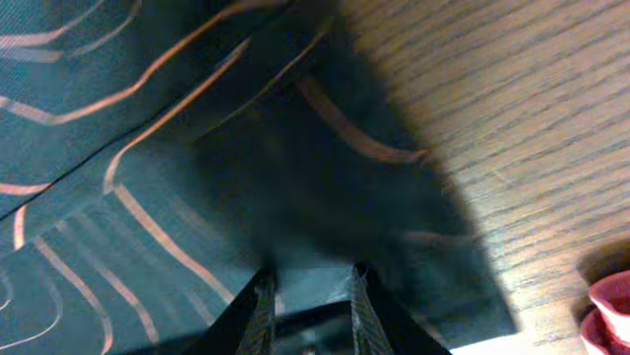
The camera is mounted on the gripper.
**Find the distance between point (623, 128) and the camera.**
Somewhere near 73 mm.

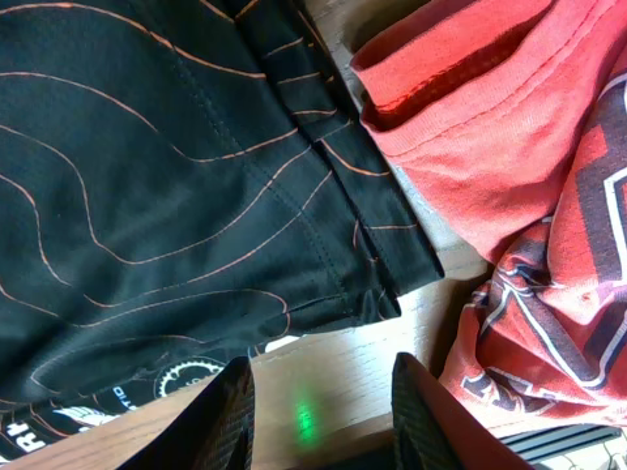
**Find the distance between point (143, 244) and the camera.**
Somewhere near 146 mm.

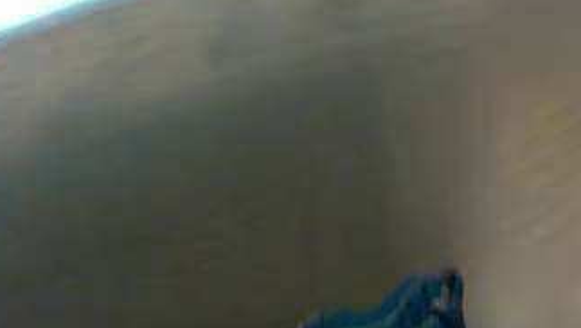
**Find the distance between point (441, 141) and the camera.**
Somewhere near 405 mm.

